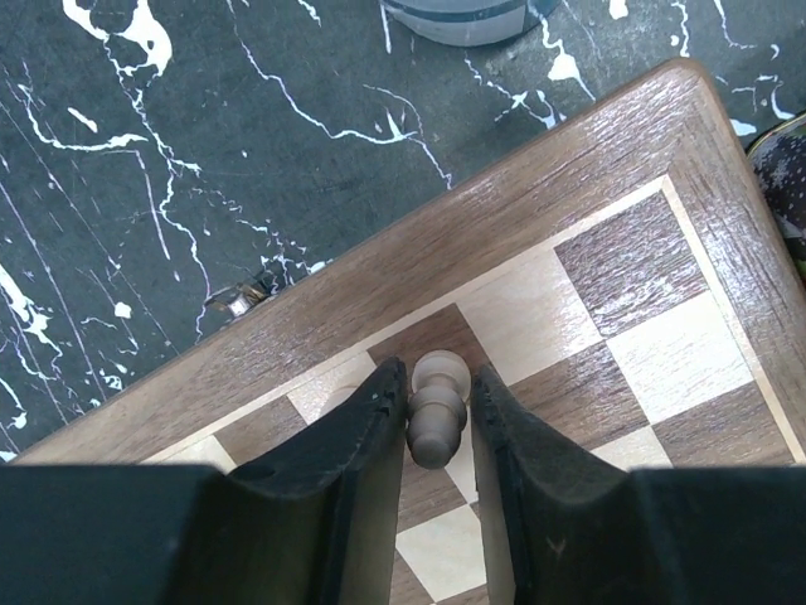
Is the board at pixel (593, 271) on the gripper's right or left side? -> From what I can see, right.
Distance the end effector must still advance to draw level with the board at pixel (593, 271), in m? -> It's 0.019 m.
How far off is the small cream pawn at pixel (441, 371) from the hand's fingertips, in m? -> approx 0.002 m
